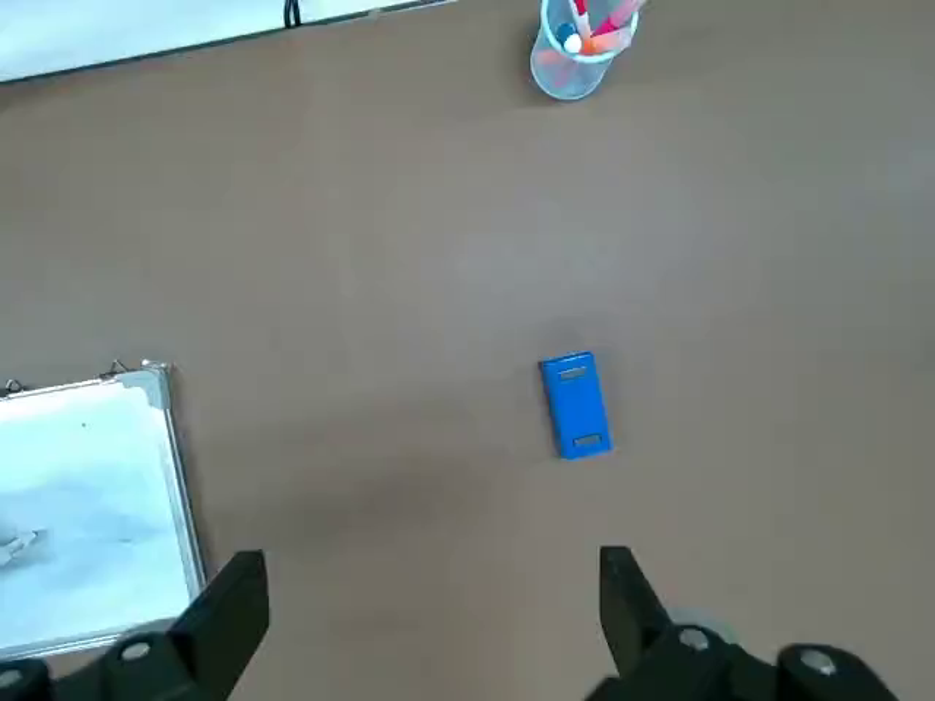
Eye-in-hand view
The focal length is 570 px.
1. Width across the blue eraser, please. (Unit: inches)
2.3
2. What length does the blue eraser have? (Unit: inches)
4.4
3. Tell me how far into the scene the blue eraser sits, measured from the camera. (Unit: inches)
23.5
